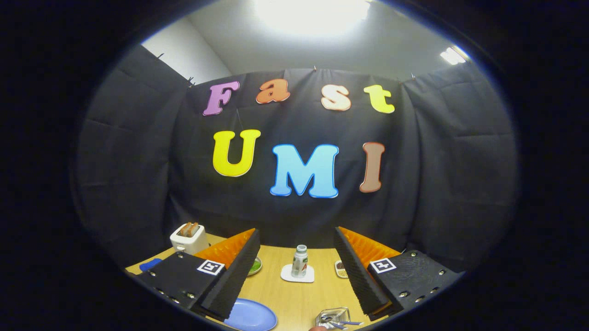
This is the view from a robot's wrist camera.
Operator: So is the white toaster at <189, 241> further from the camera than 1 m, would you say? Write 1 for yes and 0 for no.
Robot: 0
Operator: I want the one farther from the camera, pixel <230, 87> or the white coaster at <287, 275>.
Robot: Pixel <230, 87>
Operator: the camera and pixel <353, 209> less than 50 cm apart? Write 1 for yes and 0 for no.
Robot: 0
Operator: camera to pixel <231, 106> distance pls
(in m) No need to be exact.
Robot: 0.88 m
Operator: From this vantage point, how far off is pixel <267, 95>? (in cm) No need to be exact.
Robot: 85 cm
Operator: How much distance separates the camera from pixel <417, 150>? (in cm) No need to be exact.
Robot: 74 cm
